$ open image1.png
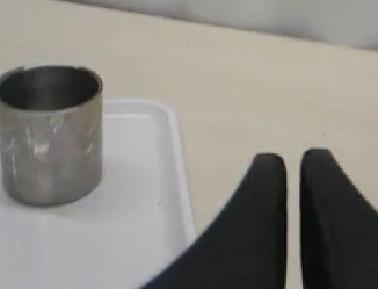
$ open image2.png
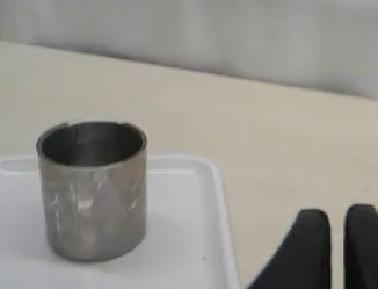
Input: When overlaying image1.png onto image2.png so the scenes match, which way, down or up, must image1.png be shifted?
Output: down
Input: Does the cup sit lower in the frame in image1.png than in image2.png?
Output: no
